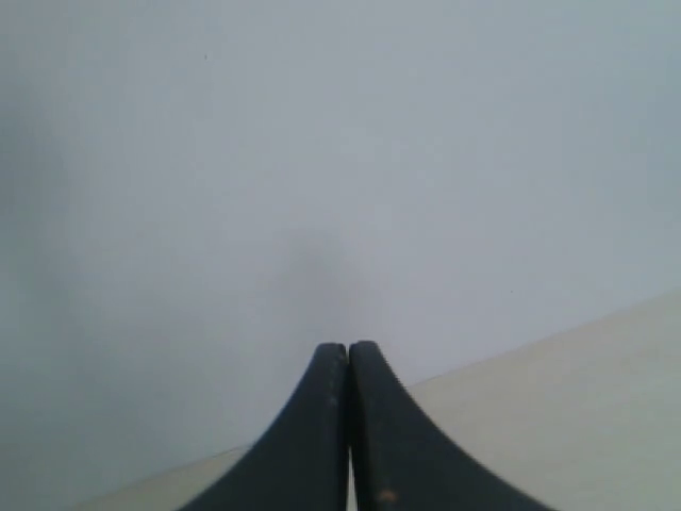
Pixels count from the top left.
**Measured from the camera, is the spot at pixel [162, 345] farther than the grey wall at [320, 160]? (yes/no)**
Yes

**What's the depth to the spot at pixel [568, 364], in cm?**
Looks like 62.7 centimetres.

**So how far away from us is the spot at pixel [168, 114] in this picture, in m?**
The spot at pixel [168, 114] sits about 0.666 metres away.

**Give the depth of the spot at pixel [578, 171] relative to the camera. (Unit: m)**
The spot at pixel [578, 171] sits about 0.638 metres away.

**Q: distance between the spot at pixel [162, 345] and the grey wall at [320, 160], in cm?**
Close to 36.1 centimetres.

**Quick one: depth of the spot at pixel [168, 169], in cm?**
Close to 68.8 centimetres.

